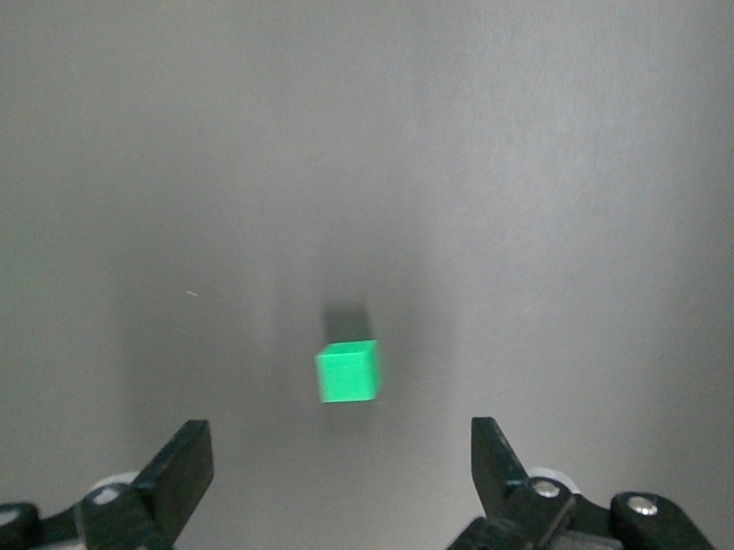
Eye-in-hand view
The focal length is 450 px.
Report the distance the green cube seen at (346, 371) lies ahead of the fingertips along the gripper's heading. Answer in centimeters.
15.1 cm
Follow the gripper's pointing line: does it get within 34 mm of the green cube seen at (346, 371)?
Yes
